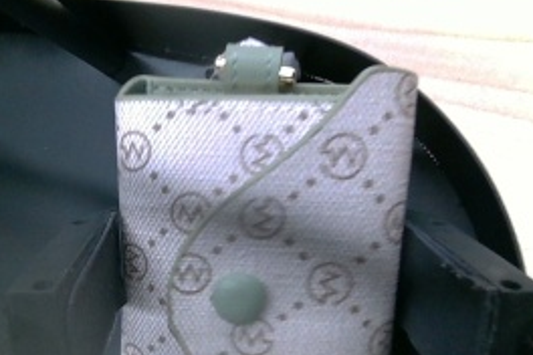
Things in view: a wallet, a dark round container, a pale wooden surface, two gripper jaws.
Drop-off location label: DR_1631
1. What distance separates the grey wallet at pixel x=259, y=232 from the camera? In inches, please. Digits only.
3.1
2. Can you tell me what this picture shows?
A pale patterned wallet with green trim sits between dark gripper jaws, with a black rounded object behind it and a light wooden surface at the edge.
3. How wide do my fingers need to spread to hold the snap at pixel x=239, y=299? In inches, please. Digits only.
0.4
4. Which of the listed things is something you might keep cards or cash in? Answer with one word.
Wallet
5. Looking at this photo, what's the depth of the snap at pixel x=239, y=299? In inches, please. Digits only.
3.2
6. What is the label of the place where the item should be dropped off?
DR_1631
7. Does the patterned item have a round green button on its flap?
Yes, it does.
